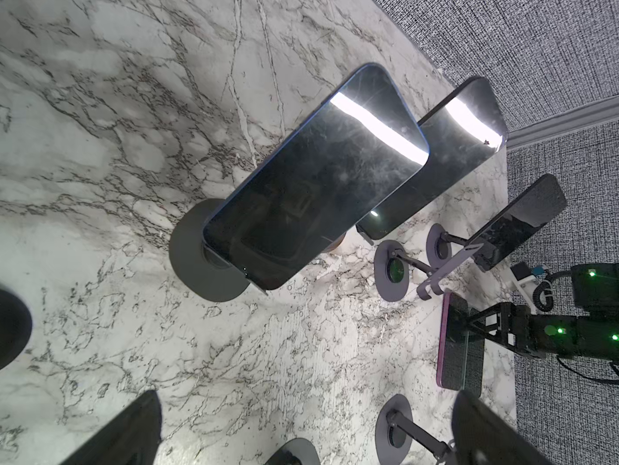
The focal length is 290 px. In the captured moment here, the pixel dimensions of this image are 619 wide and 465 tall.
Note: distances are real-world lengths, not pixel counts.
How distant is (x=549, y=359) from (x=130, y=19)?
91.1 cm

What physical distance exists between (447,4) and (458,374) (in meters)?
0.571

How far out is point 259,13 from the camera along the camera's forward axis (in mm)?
309

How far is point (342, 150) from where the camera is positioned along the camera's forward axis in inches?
6.79

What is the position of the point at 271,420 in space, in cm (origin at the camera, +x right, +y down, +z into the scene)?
(-3.6, 16.6, 27.4)

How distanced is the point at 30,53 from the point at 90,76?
3.1 centimetres

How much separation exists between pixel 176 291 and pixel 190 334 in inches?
1.37

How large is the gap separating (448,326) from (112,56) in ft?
1.756

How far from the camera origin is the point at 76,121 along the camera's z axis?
198 millimetres

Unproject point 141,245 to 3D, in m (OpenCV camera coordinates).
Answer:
(-0.127, 0.010, 0.217)

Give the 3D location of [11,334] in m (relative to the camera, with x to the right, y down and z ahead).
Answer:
(-0.169, 0.054, 0.161)

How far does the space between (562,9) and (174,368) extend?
2.416ft

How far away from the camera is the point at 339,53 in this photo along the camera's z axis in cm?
38.6

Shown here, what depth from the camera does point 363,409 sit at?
0.354 m

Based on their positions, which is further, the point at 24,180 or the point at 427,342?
the point at 427,342

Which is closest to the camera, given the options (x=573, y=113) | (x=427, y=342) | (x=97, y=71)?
(x=97, y=71)

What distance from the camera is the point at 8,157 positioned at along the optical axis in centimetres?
17.5

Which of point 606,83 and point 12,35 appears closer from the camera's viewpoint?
point 12,35

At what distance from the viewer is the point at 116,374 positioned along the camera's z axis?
0.199 meters

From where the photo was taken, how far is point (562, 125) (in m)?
0.749

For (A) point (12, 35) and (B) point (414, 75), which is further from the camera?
(B) point (414, 75)

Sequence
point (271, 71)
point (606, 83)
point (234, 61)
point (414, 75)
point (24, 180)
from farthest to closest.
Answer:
1. point (606, 83)
2. point (414, 75)
3. point (271, 71)
4. point (234, 61)
5. point (24, 180)

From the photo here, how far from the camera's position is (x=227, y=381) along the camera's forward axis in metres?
0.250
